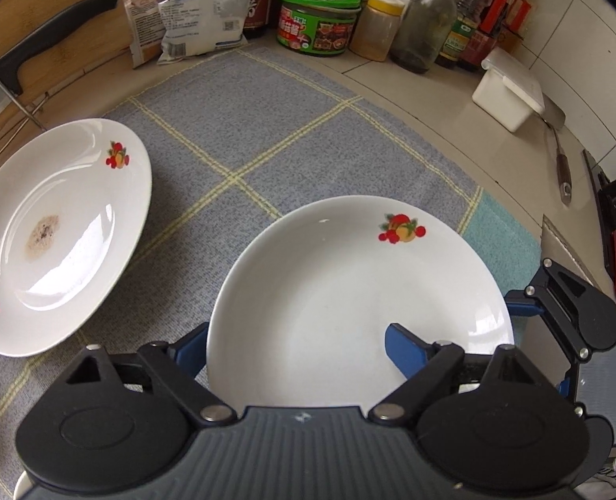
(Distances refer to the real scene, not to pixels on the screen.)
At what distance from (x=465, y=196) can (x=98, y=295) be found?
0.28 metres

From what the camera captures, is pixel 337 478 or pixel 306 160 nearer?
pixel 337 478

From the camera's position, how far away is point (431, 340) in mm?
158

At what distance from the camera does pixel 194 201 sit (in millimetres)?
183

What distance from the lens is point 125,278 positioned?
151 millimetres

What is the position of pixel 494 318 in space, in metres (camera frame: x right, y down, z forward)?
(0.113, 0.041, 0.149)

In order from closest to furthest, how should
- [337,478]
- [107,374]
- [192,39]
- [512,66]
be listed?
[337,478] → [107,374] → [192,39] → [512,66]

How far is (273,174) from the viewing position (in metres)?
0.20

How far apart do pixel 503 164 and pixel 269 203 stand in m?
0.29

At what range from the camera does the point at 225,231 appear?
178 mm

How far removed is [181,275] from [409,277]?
5.37 inches

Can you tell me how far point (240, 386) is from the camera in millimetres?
118

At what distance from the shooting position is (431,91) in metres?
0.33

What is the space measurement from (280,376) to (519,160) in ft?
1.29

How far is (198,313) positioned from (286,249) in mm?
62

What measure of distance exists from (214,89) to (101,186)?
0.14m

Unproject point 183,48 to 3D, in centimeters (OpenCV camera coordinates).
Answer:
(-13.8, -22.9, 25.1)

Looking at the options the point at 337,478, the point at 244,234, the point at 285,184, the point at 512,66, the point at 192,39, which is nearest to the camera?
the point at 337,478

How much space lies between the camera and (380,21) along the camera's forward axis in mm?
284

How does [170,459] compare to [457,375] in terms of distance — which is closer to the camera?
[170,459]

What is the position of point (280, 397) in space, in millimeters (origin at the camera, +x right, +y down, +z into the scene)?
(-13, 72, 130)

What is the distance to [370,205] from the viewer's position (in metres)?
0.16
